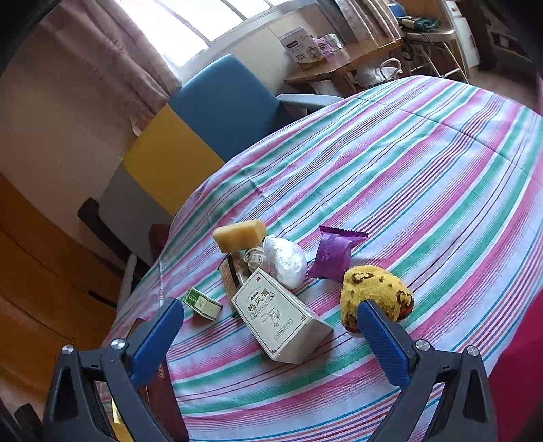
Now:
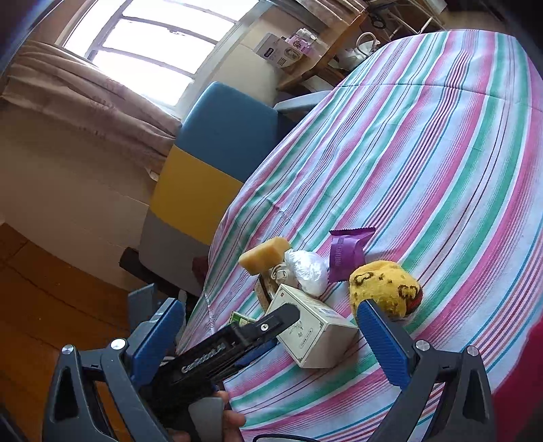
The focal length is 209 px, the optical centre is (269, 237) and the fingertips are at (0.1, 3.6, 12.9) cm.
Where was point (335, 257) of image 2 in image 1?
[323, 252]
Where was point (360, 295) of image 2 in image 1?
[358, 293]
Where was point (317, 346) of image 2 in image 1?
[295, 339]
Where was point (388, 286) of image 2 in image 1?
[388, 289]
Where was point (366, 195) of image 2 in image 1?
[360, 202]
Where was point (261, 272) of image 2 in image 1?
[231, 252]
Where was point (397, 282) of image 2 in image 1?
[396, 287]
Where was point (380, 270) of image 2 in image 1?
[378, 273]
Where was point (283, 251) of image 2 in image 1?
[263, 235]
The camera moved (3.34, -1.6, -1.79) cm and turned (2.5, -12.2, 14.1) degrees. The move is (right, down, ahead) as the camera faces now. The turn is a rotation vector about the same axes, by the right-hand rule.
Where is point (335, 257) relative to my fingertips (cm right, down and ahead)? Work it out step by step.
Same point in image 1: (323, 252)
Lens distortion: small
Corrected for the turn = (323, 252) rotated by (-2.5, 12.2, -14.1) degrees = (377, 242)
Parallax in x = 377 - 335 = 42 px
Pixels from centre = 377 - 269 = 108 px
Depth = (focal length · move right - pixels from centre · move ahead) / parallax = (209 · 3.34 - 108 · (-1.79)) / 42 = (698.06 - (-193.32)) / 42 = 891.38 / 42 = 21.2 cm
Right of the camera ≈ 6.9 cm
Down from the camera ≈ 2.0 cm
From the fingertips = (right, down, depth) - fingertips = (6.9, 2.0, 21.2) - (0.1, 3.6, 12.9) = (6.8, -1.6, 8.3) cm
Between the fingers? no
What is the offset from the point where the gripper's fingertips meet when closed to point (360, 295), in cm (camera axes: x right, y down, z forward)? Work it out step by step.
Same point in image 1: (358, 293)
Lens distortion: small
Corrected for the turn = (358, 293) rotated by (-2.5, 12.2, -14.1) degrees = (432, 278)
Parallax in x = 432 - 360 = 72 px
Pixels from centre = 432 - 269 = 163 px
Depth = (focal length · move right - pixels from centre · move ahead) / parallax = (209 · 3.34 - 163 · (-1.79)) / 72 = (698.06 - (-291.77)) / 72 = 989.83 / 72 = 13.7 cm
Right of the camera ≈ 6.6 cm
Down from the camera ≈ 4.2 cm
From the fingertips = (right, down, depth) - fingertips = (6.6, 4.2, 13.7) - (0.1, 3.6, 12.9) = (6.5, 0.6, 0.8) cm
Between the fingers? no
